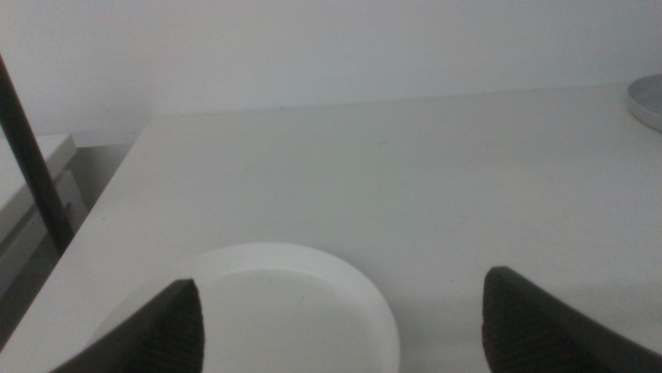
To be level with the dark pole at [32, 154], the gripper must still advance 269 millimetres.
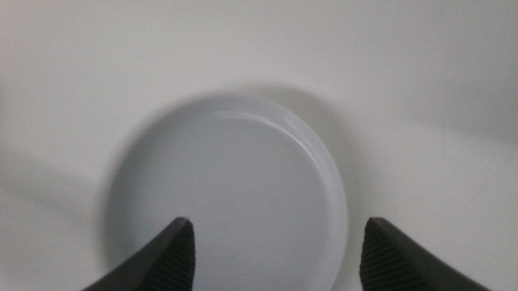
To be level with the grey bowl at [226, 194], the gripper must still advance 136 millimetres.
